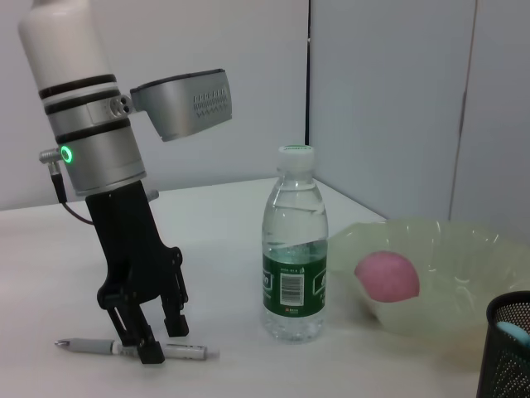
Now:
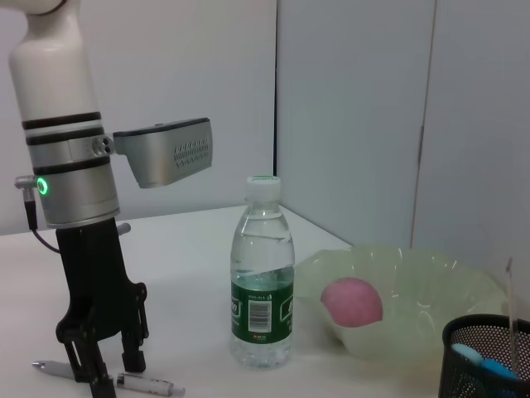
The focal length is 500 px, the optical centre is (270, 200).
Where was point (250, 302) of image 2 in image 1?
[282, 275]
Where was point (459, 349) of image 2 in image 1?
[504, 327]
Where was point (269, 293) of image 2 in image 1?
[302, 267]
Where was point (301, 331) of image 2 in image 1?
[334, 305]
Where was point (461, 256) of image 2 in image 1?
[504, 230]
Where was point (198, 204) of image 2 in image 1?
[229, 177]
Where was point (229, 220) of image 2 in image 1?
[261, 195]
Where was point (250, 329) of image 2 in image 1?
[282, 302]
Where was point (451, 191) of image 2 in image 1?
[495, 161]
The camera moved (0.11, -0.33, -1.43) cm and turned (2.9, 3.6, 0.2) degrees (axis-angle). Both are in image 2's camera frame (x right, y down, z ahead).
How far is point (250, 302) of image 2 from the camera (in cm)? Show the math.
Same point in image 1: (282, 275)
Lens distortion: small
Without the rotation = (282, 275) rotated by (-2.9, -3.6, -0.2) degrees = (251, 301)
Shift in x = 251 - 250 = 1 px, too small to triangulate
Depth by eye ~ 45.4 cm
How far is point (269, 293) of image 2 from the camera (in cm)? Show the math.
Same point in image 1: (302, 267)
Lens distortion: small
Without the rotation = (302, 267) rotated by (-2.9, -3.6, -0.2) degrees = (271, 293)
Shift in x = 271 - 269 = 2 px, too small to triangulate
Depth by eye ~ 45.0 cm
